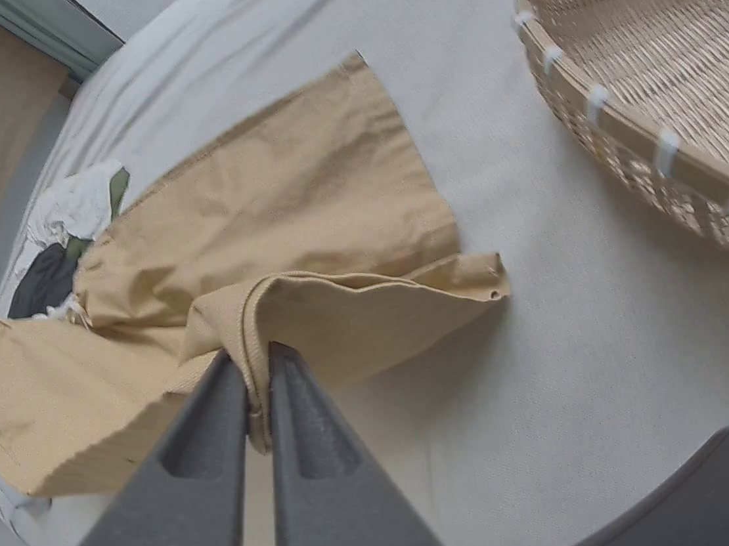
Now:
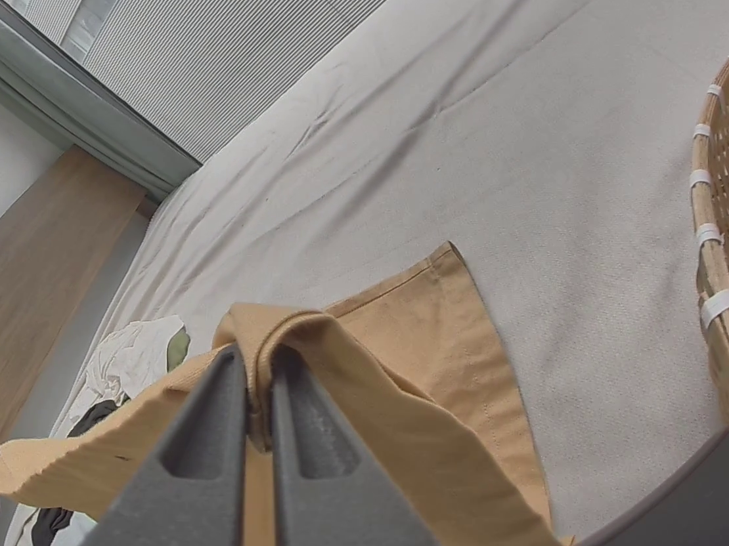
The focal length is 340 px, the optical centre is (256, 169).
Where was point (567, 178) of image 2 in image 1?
[447, 12]
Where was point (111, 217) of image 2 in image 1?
[35, 95]
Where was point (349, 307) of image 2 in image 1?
[277, 106]
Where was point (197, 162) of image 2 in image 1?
[120, 39]
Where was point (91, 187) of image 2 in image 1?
[13, 65]
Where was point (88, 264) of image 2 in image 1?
[15, 141]
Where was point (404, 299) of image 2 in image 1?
[321, 92]
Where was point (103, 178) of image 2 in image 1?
[25, 56]
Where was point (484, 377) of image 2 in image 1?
[381, 125]
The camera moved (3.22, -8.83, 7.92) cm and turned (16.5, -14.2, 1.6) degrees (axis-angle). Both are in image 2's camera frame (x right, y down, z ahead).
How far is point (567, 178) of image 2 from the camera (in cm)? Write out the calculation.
In image 1: (447, 12)
Lens distortion: too large to triangulate
Estimated depth ≈ 19.7 cm
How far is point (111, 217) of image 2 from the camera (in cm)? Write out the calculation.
In image 1: (35, 95)
Lens distortion: too large to triangulate
Estimated depth ≈ 129.0 cm
